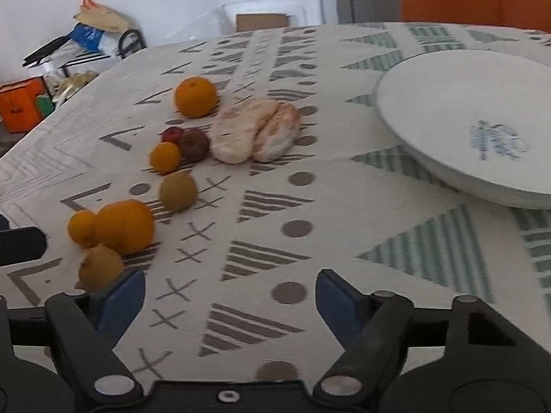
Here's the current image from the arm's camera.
- distance between the white plate at <503, 128> and the brownish-yellow fruit at <179, 189> (centimetres): 25.5
- breadth of the brownish-yellow fruit at <179, 189> (centimetres): 2.7
- the brownish-yellow fruit at <179, 189> distance from lens (centimetres): 25.7
